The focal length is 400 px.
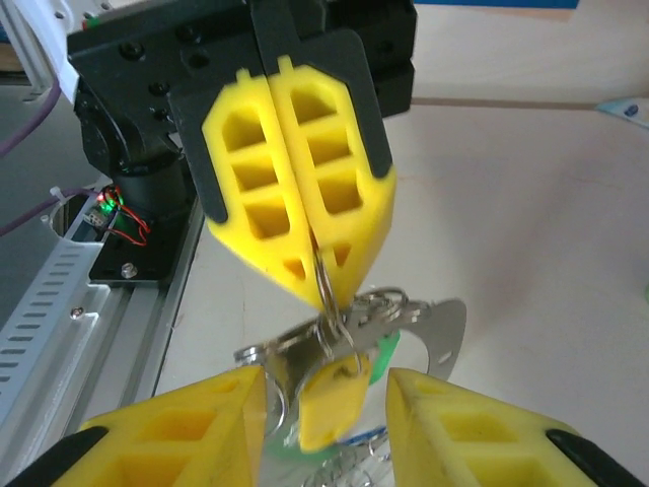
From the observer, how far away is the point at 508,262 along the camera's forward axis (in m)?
0.38

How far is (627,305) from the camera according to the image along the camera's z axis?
34.6 centimetres

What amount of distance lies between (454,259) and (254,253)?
313mm

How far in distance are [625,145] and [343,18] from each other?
23.23 inches

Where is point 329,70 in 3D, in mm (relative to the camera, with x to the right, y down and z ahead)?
(2, -44, 102)

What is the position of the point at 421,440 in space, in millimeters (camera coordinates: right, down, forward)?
(16, 32, 65)

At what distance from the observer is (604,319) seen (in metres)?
0.34

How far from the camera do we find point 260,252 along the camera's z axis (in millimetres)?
100

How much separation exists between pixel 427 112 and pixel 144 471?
0.61 metres

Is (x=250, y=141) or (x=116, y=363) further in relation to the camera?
(x=116, y=363)

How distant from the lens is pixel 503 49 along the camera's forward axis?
0.60 meters

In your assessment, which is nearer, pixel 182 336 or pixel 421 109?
pixel 182 336

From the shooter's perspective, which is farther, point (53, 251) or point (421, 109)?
point (421, 109)

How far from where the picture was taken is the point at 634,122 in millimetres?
590

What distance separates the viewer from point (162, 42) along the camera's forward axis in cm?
11.0

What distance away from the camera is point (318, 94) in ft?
0.34

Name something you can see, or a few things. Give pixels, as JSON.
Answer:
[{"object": "yellow-headed key", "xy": [330, 409]}]

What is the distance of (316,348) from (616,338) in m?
0.33
